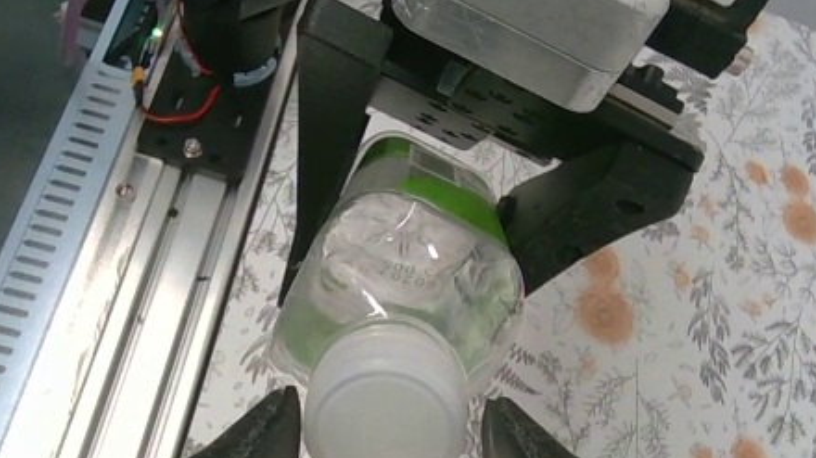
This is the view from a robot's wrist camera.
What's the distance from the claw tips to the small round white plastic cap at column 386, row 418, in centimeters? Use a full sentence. The gap from the gripper tips to the small round white plastic cap at column 386, row 418 is around 0.8cm.
